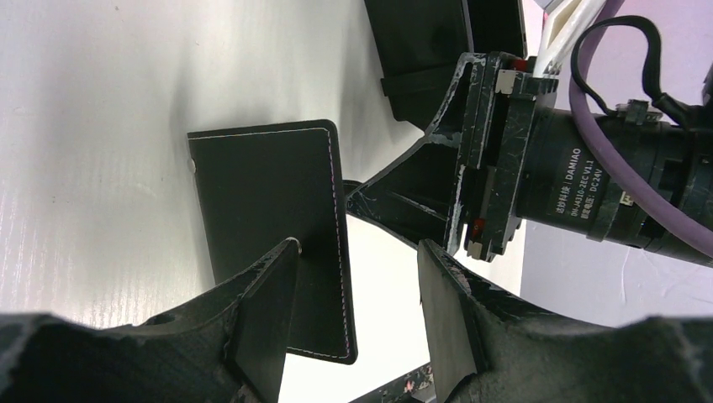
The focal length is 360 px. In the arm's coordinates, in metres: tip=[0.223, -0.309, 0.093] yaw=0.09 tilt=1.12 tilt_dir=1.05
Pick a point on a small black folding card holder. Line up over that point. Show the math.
Small black folding card holder: at (268, 170)
Going straight down, the gripper lands at: (242, 231)
Offset right in the image ≈ -0.021 m (measured parallel to the ground, though from here the point appears right of the landing spot)
Offset up in the image ≈ 0.032 m
Image right, in the arm's axes = (cos(yaw), sin(yaw)) = (cos(0.09), sin(0.09)) = (0.996, 0.090)
Image up, in the arm's axes = (-sin(yaw), cos(yaw)) = (-0.090, 0.996)
Move = offset right × image right + offset up × image up = -0.021 × (0.996, 0.090) + 0.032 × (-0.090, 0.996) = (-0.024, 0.030) m
New position = tip + move = (0.223, -0.309) + (-0.024, 0.030) = (0.199, -0.279) m
Length of the move = √((-0.024)² + 0.030²) = 0.038 m
Already lined up (within 0.02 m)? 0.038 ≥ 0.02, so no
